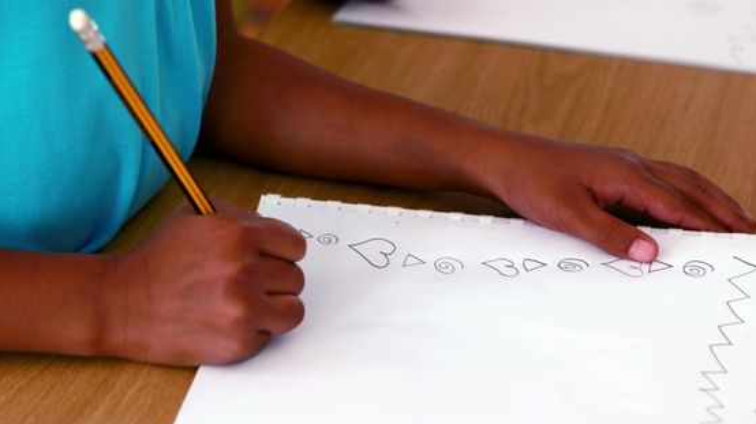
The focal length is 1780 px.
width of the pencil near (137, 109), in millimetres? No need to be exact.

8 millimetres.

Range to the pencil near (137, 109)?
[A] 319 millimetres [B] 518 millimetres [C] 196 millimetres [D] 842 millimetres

[D] 842 millimetres

